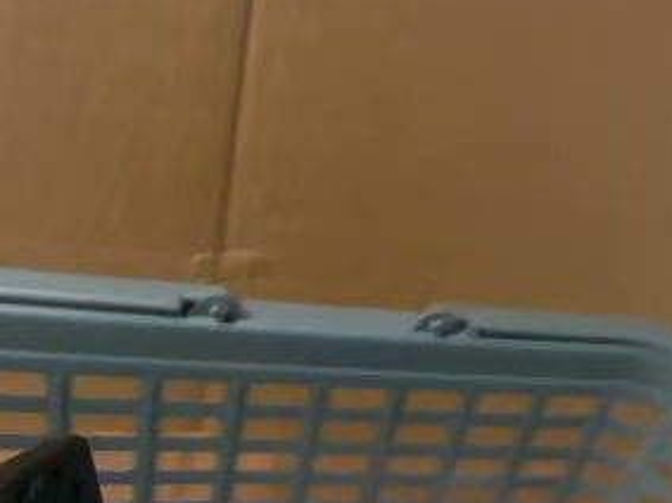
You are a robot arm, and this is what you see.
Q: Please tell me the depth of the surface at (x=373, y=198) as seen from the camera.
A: About 46.7 centimetres.
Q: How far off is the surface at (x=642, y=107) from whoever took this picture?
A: About 44.1 centimetres.
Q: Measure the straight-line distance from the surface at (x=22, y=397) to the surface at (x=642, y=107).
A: About 35.8 centimetres.
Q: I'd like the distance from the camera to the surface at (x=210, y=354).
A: About 35.0 centimetres.
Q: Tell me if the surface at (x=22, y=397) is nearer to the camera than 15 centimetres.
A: No.
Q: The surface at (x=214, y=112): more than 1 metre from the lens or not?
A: No.
